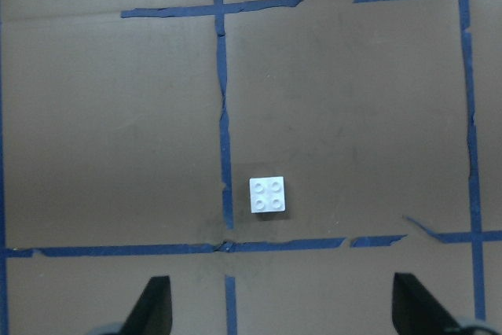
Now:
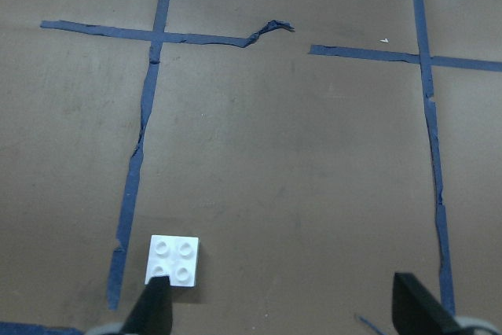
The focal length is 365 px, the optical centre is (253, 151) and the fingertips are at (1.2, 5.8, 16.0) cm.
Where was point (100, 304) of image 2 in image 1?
[222, 227]
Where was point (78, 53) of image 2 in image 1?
[158, 37]
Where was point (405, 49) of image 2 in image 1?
out of view
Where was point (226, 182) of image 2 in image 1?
[295, 129]
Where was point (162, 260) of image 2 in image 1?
[260, 195]
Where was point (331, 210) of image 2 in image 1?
[381, 141]
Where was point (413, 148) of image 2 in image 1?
[450, 80]
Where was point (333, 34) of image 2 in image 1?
out of view
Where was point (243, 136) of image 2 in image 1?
[304, 89]
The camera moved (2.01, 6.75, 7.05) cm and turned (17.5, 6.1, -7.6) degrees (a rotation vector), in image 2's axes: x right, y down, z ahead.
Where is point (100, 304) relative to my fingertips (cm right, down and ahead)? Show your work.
Same point in image 1: (222, 227)
Lens distortion: small
Without the rotation = (222, 227) rotated by (-17.5, -6.1, 7.6) degrees = (157, 349)
Parallax in x = 157 − 100 = 57 px
Pixels from centre = 157 − 253 = -96 px
Depth = (focal length × move right − pixels from centre × move ahead) ÷ parallax = (365 × 2.01 − (-96) × 7.05) ÷ 57 = (733.65 − (-676.8)) ÷ 57 = 1410.45 ÷ 57 = 24.7 cm
Right of the camera = (x − centre x) × depth ÷ focal length = (100 − 253) × 24.7 ÷ 365 = -10.4 cm
Down from the camera = (y − centre y) × depth ÷ focal length = (304 − 151) × 24.7 ÷ 365 = 10.4 cm
From the fingertips = (right, down, depth) − fingertips = (-10.4, 10.4, 24.7) − (1.2, 5.8, 16.0) = (-11.6, 4.6, 8.7) cm
Between the fingers? no
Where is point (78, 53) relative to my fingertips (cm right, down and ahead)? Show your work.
Same point in image 1: (158, 37)
Lens distortion: small
Without the rotation = (158, 37) rotated by (-17.5, -6.1, 7.6) degrees = (130, 136)
Parallax in y = 136 − 53 = 83 px
Pixels from centre = 136 − 151 = -15 px
Depth = (focal length × move down − pixels from centre × move ahead) ÷ parallax = (365 × 6.75 − (-15) × 7.05) ÷ 83 = (2463.75 − (-105.75)) ÷ 83 = 2569.5 ÷ 83 = 31.0 cm
Right of the camera = (x − centre x) × depth ÷ focal length = (78 − 253) × 31.0 ÷ 365 = -14.9 cm
Down from the camera = (y − centre y) × depth ÷ focal length = (53 − 151) × 31.0 ÷ 365 = -8.3 cm
From the fingertips = (right, down, depth) − fingertips = (-14.9, -8.3, 31.0) − (1.2, 5.8, 16.0) = (-16.1, -14.1, 15.0) cm
Between the fingers? no
